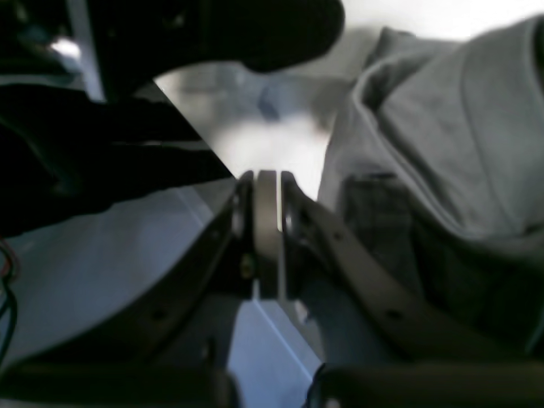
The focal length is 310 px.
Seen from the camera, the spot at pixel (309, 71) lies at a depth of 8.9 inches.
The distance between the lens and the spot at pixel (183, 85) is 13.3 inches.
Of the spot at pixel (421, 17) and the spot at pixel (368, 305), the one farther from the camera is the spot at pixel (421, 17).
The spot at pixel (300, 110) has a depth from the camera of 9.6 inches.
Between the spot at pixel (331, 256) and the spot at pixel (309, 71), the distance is 7.4 inches.
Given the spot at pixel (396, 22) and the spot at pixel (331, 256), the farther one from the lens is the spot at pixel (396, 22).
